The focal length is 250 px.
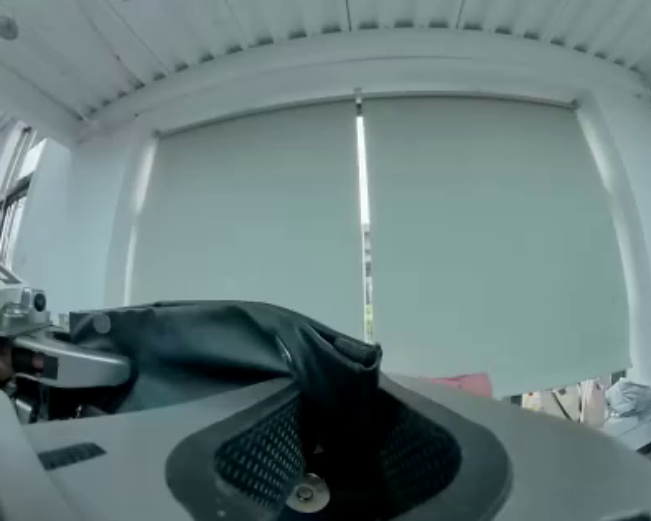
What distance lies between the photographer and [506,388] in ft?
3.80

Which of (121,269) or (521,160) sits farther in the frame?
(121,269)

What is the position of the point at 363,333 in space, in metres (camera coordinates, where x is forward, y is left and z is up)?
(1.427, -0.221, -0.434)

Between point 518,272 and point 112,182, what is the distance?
340.6cm

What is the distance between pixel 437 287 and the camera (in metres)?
1.38

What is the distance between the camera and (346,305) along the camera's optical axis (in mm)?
1482

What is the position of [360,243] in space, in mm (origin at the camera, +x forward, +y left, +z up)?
(1537, -215, 108)

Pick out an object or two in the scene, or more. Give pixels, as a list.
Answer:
- small round metal stud (304,493)

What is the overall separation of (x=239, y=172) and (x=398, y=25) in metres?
1.67

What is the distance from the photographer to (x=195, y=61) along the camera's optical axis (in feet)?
5.72

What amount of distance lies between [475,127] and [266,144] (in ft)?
5.27

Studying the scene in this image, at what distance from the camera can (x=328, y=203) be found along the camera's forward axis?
5.383ft

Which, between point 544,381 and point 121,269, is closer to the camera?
point 544,381

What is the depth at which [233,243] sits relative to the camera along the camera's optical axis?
1767 mm

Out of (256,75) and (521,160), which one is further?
(256,75)

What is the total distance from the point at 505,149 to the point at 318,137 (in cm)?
136.3

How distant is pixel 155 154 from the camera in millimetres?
2230

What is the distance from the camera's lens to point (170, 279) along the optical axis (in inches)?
73.15
